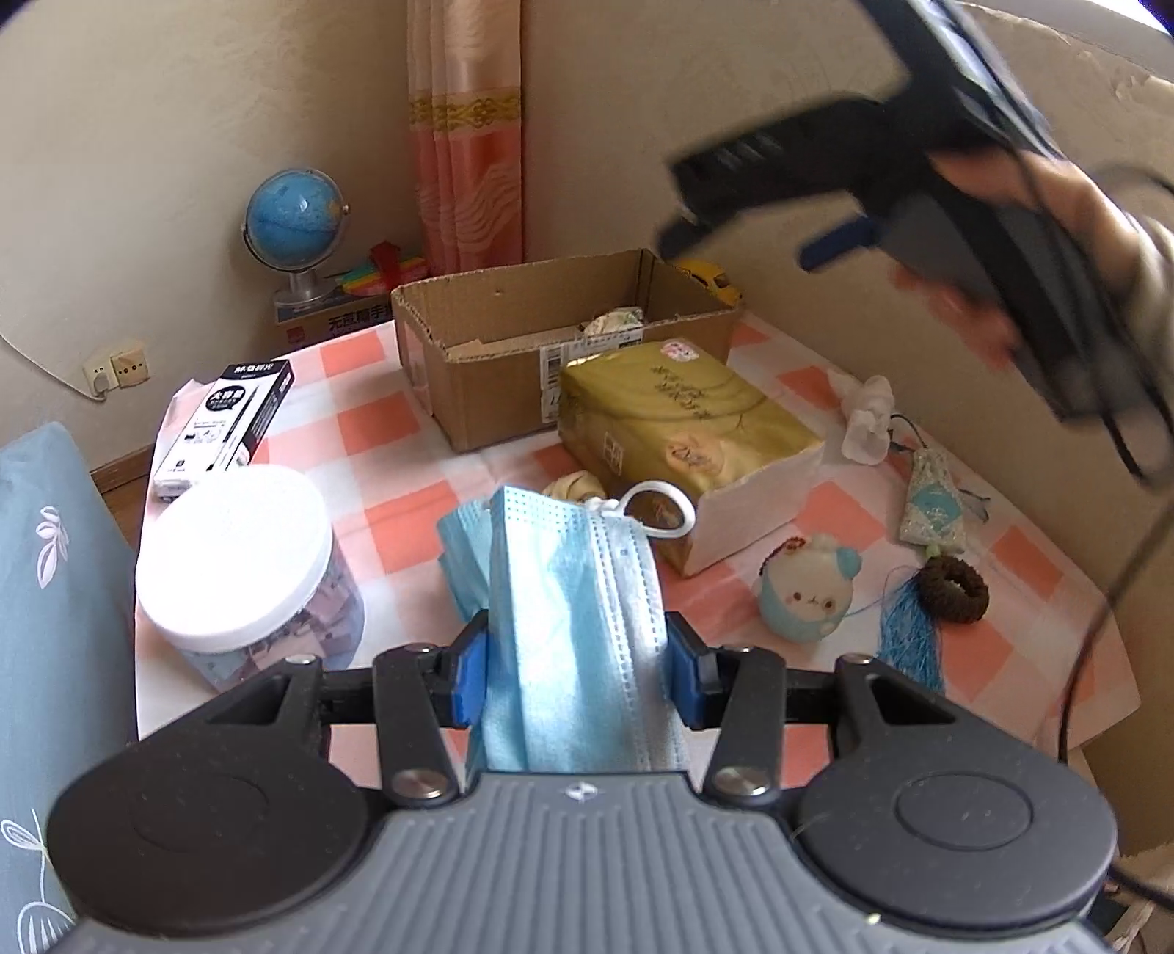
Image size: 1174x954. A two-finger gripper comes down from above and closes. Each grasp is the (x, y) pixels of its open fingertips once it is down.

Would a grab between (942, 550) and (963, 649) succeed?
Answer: No

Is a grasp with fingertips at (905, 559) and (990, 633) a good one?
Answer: Yes

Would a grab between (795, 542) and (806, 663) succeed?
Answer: Yes

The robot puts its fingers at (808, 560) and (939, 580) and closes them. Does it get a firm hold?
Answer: No

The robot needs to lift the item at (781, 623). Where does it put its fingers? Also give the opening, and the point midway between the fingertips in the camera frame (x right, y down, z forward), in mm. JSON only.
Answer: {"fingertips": [[746, 555], [859, 633]], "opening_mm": 70, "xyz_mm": [107, 48, 244]}

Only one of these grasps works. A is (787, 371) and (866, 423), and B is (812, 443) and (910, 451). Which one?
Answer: B

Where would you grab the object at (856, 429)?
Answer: [[830, 415], [896, 429]]

